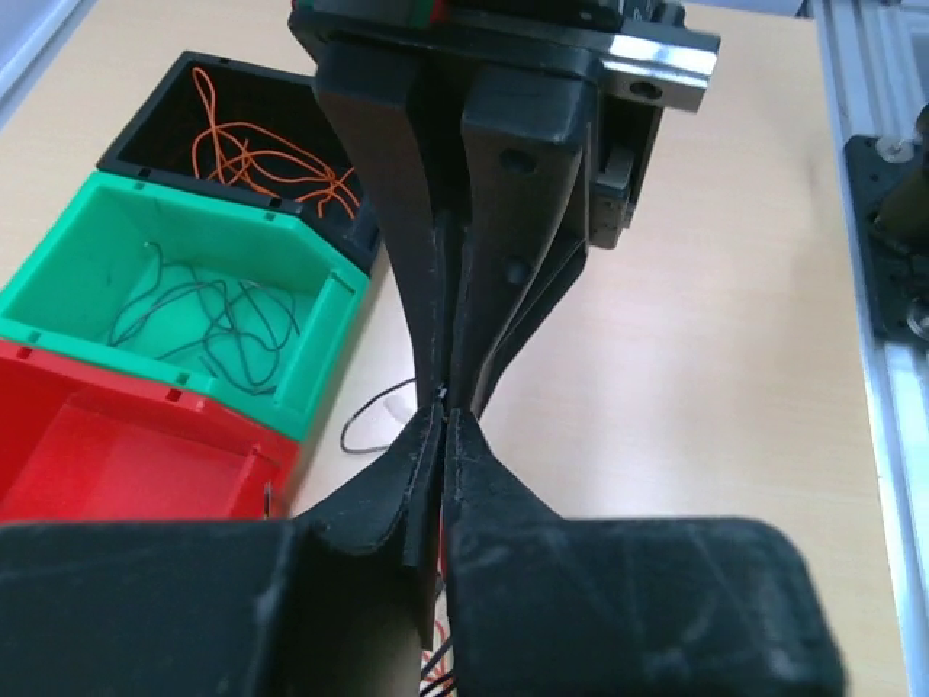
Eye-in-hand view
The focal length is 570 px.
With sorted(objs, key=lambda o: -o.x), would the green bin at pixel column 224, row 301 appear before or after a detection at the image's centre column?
After

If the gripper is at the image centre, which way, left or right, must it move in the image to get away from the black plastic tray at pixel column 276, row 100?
Right

